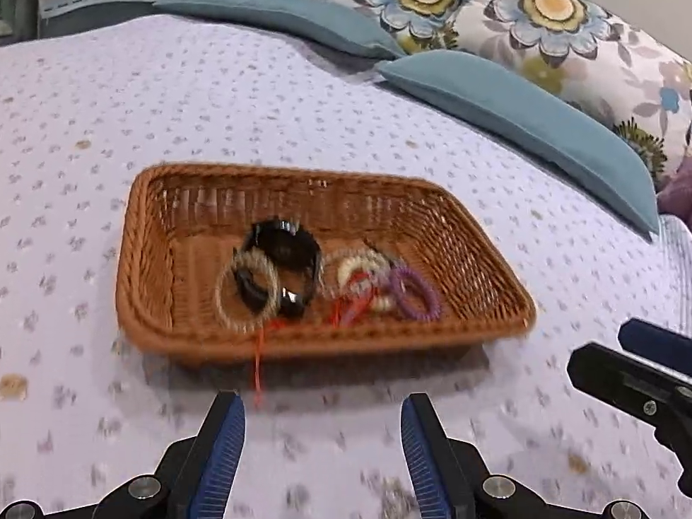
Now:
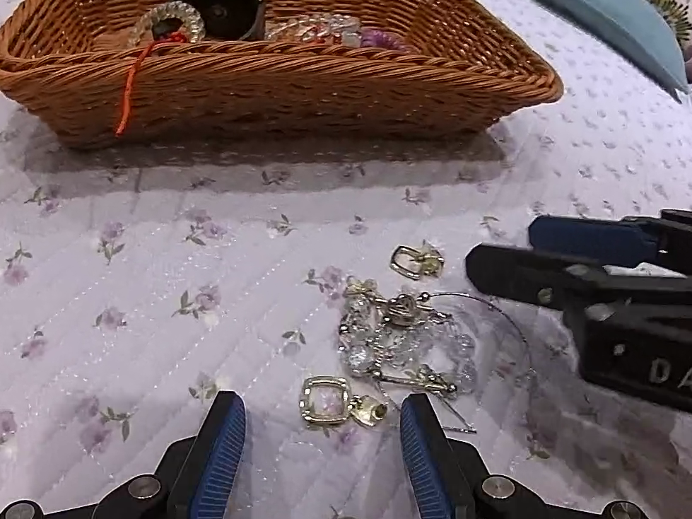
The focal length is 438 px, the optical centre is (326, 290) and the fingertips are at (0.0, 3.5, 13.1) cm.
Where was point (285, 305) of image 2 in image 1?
[348, 494]
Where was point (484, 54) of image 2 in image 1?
[479, 276]
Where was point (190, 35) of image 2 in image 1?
[271, 288]
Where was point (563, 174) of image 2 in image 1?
[533, 370]
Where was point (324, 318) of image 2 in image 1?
[372, 504]
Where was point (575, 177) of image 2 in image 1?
[542, 371]
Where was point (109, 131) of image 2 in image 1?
[213, 363]
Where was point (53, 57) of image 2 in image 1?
[182, 322]
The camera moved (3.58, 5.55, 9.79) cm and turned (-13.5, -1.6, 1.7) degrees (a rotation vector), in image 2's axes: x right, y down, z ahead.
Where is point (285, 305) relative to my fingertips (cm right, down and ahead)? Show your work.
Same point in image 1: (348, 494)
Lens distortion: significant, but it mostly cancels in the depth
Without the rotation = (348, 494) rotated by (13.5, 1.6, -1.7) degrees = (362, 378)
Shift in x = 362 − 285 = 77 px
Pixels from centre = 362 − 326 = 36 px
Depth = (focal length × move right − pixels from centre × move ahead) / shift = (438 × 3.58 − 36 × 9.79) / 77 = (1568.04 − 352.44) / 77 = 1215.6 / 77 = 15.8 cm
Right of the camera = (x − centre x) × depth / focal length = (285 − 326) × 15.8 / 438 = -1.5 cm
Down from the camera = (y − centre y) × depth / focal length = (305 − 290) × 15.8 / 438 = 0.5 cm
Offset = (right, down, depth) − fingertips = (-1.5, 0.5, 15.8) − (0.0, 3.5, 13.1) = (-1.5, -3.0, 2.7) cm
Is that point where the fingertips would close? no
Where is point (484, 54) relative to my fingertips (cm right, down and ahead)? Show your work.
Same point in image 1: (479, 276)
Lens distortion: too large to triangulate
Depth ≈ 23.9 cm
Right of the camera ≈ 10.2 cm
Down from the camera ≈ -15.2 cm
Offset = (right, down, depth) − fingertips = (10.2, -15.2, 23.9) − (0.0, 3.5, 13.1) = (10.2, -18.7, 10.8) cm
Is that point where the fingertips would close? no
